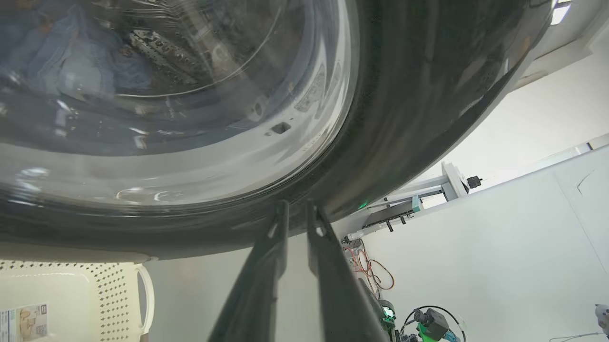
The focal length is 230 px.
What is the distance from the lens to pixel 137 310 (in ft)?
1.193

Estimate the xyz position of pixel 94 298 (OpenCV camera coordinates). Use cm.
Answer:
(-37.7, 24.0, 40.4)

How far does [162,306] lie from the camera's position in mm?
499

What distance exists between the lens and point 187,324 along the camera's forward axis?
0.528 m

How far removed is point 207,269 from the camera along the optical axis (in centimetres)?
62.6

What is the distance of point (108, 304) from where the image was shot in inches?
15.44

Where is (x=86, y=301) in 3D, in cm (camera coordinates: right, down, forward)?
(-38.9, 24.4, 39.7)

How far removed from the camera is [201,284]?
59.4 centimetres

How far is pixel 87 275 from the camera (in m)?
0.409

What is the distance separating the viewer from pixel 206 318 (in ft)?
1.867

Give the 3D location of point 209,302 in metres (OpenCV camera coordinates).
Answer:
(-0.240, 0.352, 0.592)

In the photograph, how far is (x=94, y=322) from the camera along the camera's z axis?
0.388 meters
